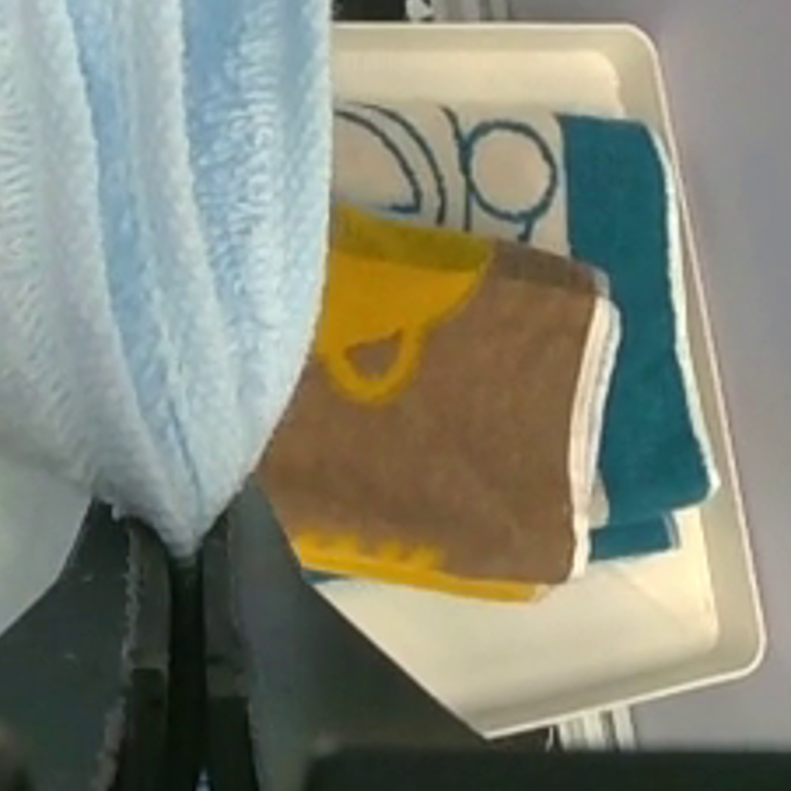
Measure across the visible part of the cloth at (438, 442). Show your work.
Physical span ~ 12.9 cm
Edges: (408, 582), (483, 240)
Span in pixels = sqrt((483 - 408)**2 + (582 - 240)**2) = 350 px
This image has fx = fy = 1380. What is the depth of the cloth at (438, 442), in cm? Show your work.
Depth = focal length * physical span / span in pixels = 1380 * 12.9 / 350 = 50.9 cm
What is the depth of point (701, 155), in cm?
59.7
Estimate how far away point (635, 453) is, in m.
0.572
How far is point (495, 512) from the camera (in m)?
0.505
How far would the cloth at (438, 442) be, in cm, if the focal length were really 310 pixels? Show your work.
Depth = focal length * physical span / span in pixels = 310 * 12.9 / 350 = 11.4 cm
